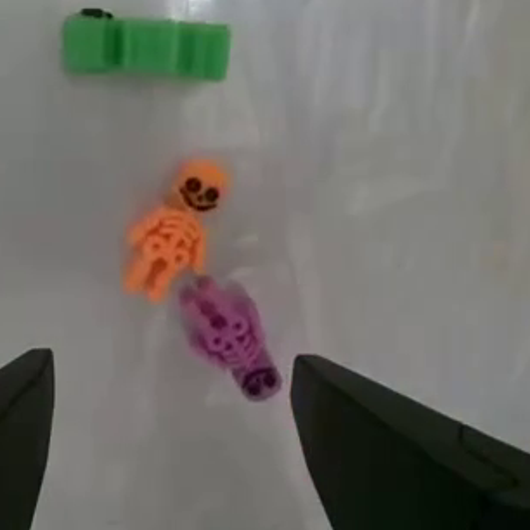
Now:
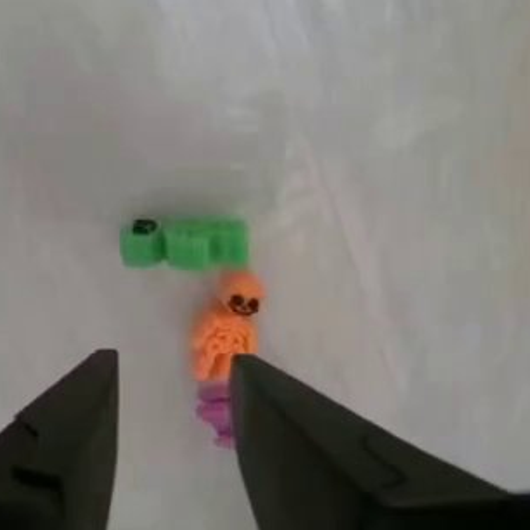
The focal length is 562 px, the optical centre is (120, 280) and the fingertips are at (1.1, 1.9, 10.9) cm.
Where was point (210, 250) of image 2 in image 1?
[180, 51]
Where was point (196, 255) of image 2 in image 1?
[161, 54]
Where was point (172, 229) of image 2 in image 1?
[132, 20]
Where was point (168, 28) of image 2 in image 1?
out of view
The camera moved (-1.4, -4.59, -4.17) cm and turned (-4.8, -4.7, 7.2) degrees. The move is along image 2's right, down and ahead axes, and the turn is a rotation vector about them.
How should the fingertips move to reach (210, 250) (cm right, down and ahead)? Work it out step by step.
In image 1: (180, 51)
Lens distortion: small
Without the rotation = (180, 51) rotated by (4.8, 4.7, -7.2) degrees = (197, -18)
Disparity in y = -18 - 250 = -268 px
Pixels from centre = -18 - 280 = -298 px
Depth = (focal length * move down - pixels from centre * move ahead) / disparity = (562 * (-4.59) - (-298) * (-4.17)) / (-268) = (-2579.58 - 1242.66) / (-268) = -3822.24 / (-268) = 14.3 cm
Right of the camera = (x - centre x) * depth / focal length = (210 - 120) * 14.3 / 562 = 2.3 cm
Down from the camera = (y - centre y) * depth / focal length = (250 - 280) * 14.3 / 562 = -0.8 cm
From the fingertips = (right, down, depth) - fingertips = (2.3, -0.8, 14.3) - (1.1, 1.9, 10.9) = (1.2, -2.7, 3.4) cm
Is that point where the fingertips would close? no
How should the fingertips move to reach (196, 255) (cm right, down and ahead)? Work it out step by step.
In image 1: (161, 54)
Lens distortion: small
Without the rotation = (161, 54) rotated by (4.8, 4.7, -7.2) degrees = (177, -11)
Disparity in y = -11 - 255 = -266 px
Pixels from centre = -11 - 280 = -291 px
Depth = (focal length * move down - pixels from centre * move ahead) / disparity = (562 * (-4.59) - (-291) * (-4.17)) / (-266) = (-2579.58 - 1213.47) / (-266) = -3793.05 / (-266) = 14.3 cm
Right of the camera = (x - centre x) * depth / focal length = (196 - 120) * 14.3 / 562 = 1.9 cm
Down from the camera = (y - centre y) * depth / focal length = (255 - 280) * 14.3 / 562 = -0.6 cm
From the fingertips = (right, down, depth) - fingertips = (1.9, -0.6, 14.3) - (1.1, 1.9, 10.9) = (0.8, -2.5, 3.4) cm
Is that point where the fingertips would close? no
